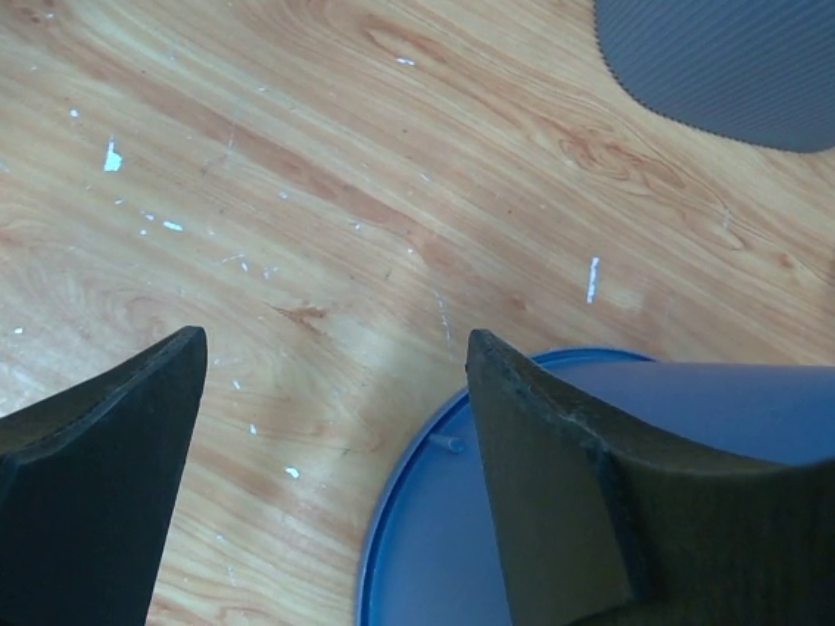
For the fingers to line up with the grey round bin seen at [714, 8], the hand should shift 17 centimetres to the right.
